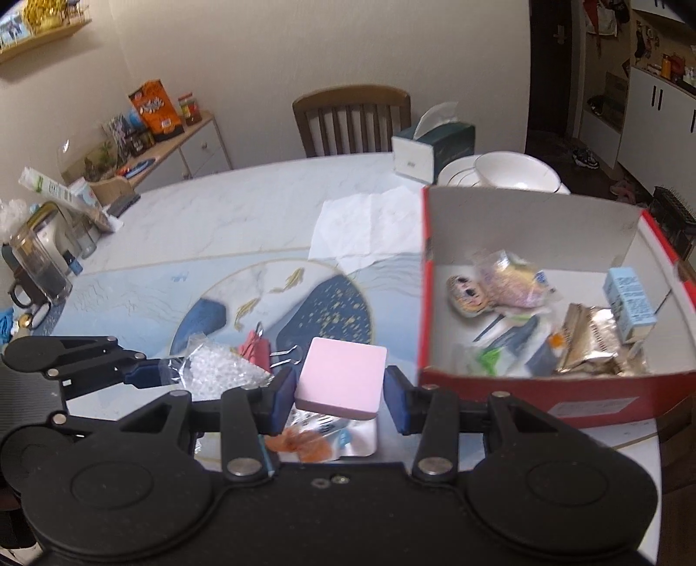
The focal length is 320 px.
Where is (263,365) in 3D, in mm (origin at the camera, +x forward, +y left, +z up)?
(309, 76, -67)

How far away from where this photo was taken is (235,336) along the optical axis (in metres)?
0.359

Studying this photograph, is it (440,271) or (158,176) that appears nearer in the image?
(440,271)

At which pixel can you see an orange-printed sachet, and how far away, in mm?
(313, 443), 252 mm

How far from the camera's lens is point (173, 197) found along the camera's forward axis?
670 mm

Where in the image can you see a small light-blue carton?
(628, 304)

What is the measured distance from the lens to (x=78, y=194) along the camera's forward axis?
2.100ft

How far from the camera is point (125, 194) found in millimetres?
747

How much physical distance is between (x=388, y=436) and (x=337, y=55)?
1207mm

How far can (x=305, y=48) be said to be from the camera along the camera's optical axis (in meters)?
0.923

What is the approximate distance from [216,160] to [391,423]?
128.7cm

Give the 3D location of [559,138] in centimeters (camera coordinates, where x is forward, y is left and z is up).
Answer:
(221.1, -201.1, 145.9)

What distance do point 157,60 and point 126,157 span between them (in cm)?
45.5

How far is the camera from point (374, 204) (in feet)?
1.572

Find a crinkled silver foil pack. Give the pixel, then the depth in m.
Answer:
(587, 343), 0.244 m

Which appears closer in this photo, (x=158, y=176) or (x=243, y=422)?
(x=243, y=422)

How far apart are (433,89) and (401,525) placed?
51.20 inches

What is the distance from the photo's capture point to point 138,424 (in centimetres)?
6.8

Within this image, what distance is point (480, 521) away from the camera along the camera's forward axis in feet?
0.133

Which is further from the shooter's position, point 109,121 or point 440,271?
point 109,121
